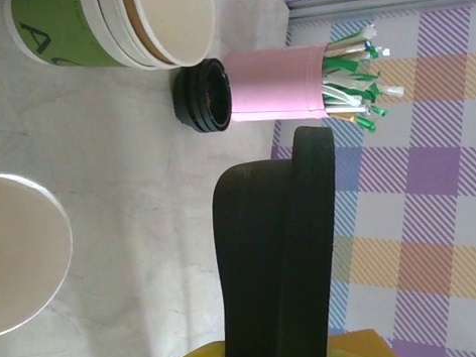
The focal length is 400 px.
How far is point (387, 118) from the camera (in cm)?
76.1
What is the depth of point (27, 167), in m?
0.33
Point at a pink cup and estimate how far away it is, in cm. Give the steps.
Position in the image: (275, 83)
Endpoints: (274, 49), (277, 119)
Span in the image = sqrt((277 - 274)**2 + (119 - 49)**2) = 70 px
True span ~ 9.7 cm
Depth = focal length * true span / span in the image = 400 * 9.7 / 70 = 55.4 cm
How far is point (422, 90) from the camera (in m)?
0.74
